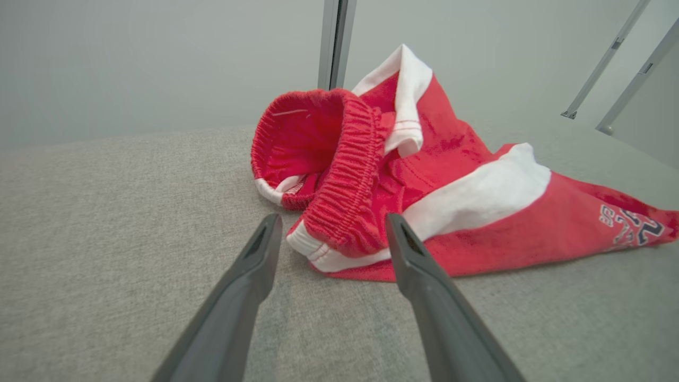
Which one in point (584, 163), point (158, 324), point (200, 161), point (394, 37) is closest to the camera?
point (158, 324)

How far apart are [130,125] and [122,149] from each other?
321 mm

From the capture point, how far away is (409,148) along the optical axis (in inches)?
5.37

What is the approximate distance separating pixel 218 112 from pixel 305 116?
1.421 ft

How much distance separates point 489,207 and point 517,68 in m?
0.85

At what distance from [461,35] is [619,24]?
25.75 inches

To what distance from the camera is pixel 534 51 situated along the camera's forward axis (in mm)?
724

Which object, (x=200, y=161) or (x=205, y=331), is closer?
(x=205, y=331)

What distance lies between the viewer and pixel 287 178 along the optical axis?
7.10 inches

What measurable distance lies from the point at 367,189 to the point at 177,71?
0.49m

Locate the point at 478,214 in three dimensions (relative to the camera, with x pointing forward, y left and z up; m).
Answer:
(0.138, -0.075, -0.006)

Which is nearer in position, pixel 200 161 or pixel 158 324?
pixel 158 324

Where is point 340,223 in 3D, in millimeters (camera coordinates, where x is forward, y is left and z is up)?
(117, 0, -9)

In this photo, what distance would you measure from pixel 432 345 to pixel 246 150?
21.7cm

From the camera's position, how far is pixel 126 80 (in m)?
0.42

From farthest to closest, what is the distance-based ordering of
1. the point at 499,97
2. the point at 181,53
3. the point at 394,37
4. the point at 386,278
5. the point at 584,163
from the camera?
the point at 499,97 > the point at 394,37 > the point at 181,53 > the point at 584,163 > the point at 386,278

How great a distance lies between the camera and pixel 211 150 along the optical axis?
230 millimetres

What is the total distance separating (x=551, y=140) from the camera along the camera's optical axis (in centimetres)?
37.0

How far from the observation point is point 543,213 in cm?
14.8

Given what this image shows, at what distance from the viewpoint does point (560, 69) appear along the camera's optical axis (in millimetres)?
811

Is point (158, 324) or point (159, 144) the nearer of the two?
point (158, 324)

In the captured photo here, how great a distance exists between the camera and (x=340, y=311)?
12.8 cm

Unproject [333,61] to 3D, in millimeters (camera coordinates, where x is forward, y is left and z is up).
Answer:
(559, 13, 307)
